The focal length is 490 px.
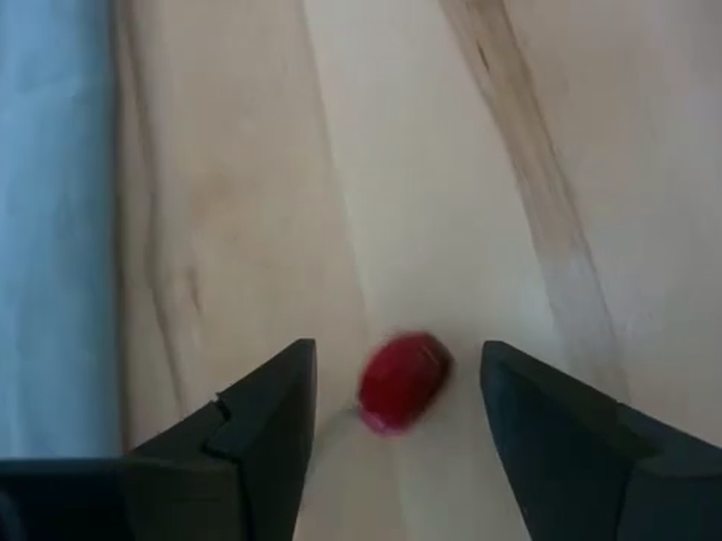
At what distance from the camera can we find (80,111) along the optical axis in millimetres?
142

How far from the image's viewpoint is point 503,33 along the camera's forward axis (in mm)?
135

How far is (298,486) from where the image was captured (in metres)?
0.087

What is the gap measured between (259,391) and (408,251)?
61mm

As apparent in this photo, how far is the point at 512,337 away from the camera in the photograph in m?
0.118

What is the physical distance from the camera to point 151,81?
0.493 feet

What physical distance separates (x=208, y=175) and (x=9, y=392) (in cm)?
7.6

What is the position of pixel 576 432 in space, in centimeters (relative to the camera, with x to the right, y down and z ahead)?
(3.1, 2.3, 6.9)

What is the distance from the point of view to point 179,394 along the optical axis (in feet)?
0.420

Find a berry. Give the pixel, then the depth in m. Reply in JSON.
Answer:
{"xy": [400, 382], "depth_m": 0.104}

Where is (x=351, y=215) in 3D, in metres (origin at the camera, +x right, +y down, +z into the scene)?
(-0.003, -0.015, 0.131)

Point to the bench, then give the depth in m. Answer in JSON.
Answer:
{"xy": [653, 179], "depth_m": 0.120}

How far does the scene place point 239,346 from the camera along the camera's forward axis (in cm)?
12.8

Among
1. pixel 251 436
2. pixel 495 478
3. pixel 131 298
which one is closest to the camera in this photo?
pixel 251 436

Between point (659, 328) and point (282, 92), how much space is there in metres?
0.117

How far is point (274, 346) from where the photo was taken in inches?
4.99

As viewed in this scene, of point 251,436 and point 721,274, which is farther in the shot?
point 721,274

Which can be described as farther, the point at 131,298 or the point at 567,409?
the point at 131,298

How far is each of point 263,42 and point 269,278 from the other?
7.3 centimetres
